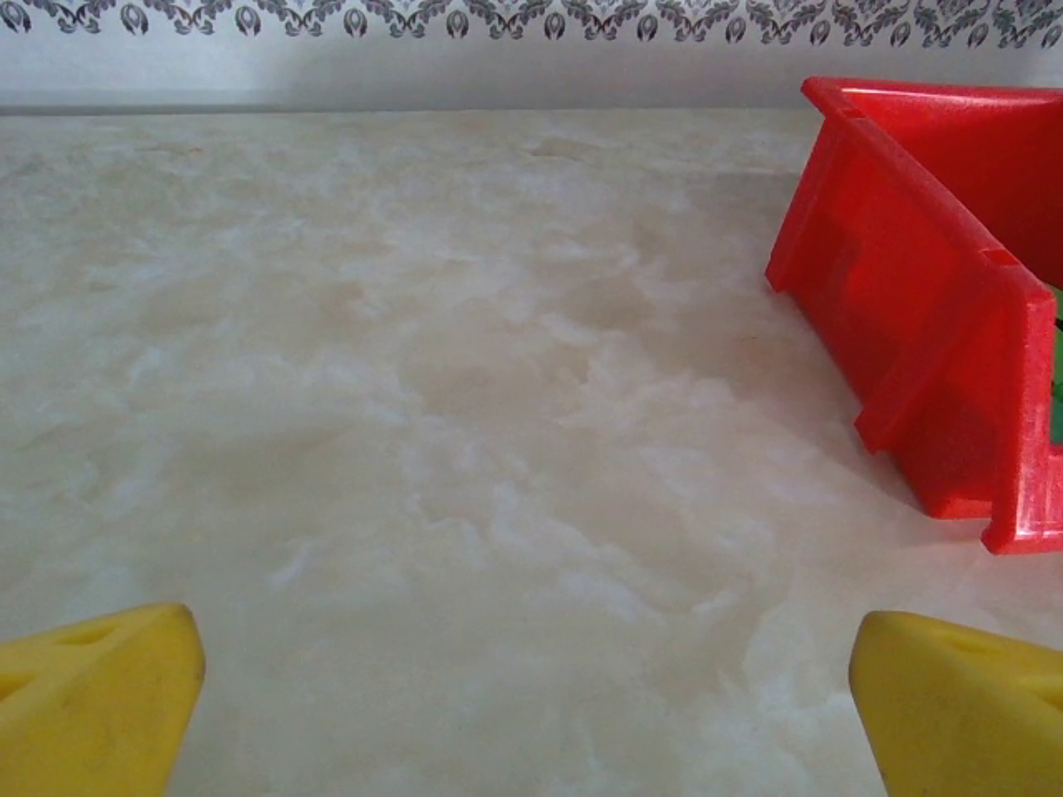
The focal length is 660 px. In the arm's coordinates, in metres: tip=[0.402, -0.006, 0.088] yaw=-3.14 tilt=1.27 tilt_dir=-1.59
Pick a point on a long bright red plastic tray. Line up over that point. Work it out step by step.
Long bright red plastic tray: pixel (920, 241)
Going straight down, the gripper lands: below the picture
Offset right in the picture: about 0.120 m
Offset up in the picture: about 0.134 m
Picture right, in the arm's axes = (cos(yaw), sin(yaw)) = (cos(-3.14), sin(-3.14)) = (-1.000, -0.002)
Picture up, in the arm's axes = (-sin(yaw), cos(yaw)) = (0.002, -1.000)
Move = offset right * picture right + offset up * picture up = 0.120 * (-1.000, -0.002) + 0.134 * (0.002, -1.000) = (-0.120, -0.134) m
Goal = tip + move = (0.402, -0.006) + (-0.120, -0.134) = (0.282, -0.140) m
Distance to move = sqrt((-0.120)^2 + (-0.134)^2) = 0.180 m
Already lined up (within 0.02 m)? 0.180 >= 0.02, so no
